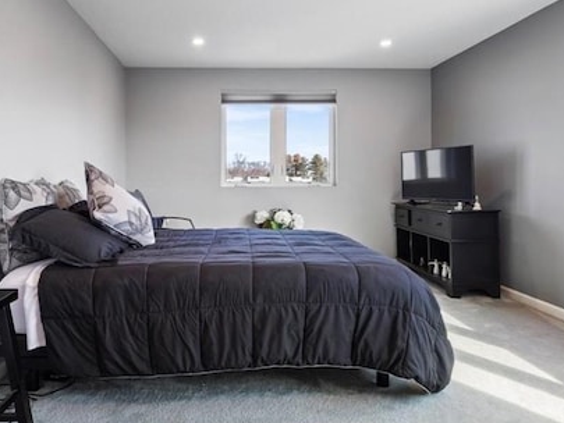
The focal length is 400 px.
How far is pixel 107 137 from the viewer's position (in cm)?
404

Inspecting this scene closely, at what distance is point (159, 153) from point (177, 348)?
344 cm

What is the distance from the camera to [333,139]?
5.27 metres

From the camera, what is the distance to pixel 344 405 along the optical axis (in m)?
2.05

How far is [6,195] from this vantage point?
1962mm

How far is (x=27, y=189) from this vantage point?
209cm

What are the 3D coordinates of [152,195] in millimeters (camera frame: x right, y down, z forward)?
(-1640, -203, 4916)

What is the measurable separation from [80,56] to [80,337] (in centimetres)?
247

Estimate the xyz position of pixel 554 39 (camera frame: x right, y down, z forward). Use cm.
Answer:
(218, -140, 348)

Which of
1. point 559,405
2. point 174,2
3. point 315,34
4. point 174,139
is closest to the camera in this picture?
point 559,405

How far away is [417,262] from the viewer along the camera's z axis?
4934 mm

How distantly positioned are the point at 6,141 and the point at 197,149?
2924 millimetres

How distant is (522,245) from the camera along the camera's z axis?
392 centimetres

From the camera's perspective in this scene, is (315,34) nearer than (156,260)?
No

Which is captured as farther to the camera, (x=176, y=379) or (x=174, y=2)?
(x=174, y=2)

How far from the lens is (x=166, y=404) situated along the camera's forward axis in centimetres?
199

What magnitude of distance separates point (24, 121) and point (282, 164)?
332cm

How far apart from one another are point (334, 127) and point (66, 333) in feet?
13.6

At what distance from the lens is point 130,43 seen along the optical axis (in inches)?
154

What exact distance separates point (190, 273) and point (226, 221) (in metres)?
3.12

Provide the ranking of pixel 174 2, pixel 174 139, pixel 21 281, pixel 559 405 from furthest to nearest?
pixel 174 139
pixel 174 2
pixel 559 405
pixel 21 281

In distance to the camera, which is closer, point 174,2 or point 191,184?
point 174,2

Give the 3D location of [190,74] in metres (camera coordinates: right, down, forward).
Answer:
(-1.16, -1.71, 4.88)
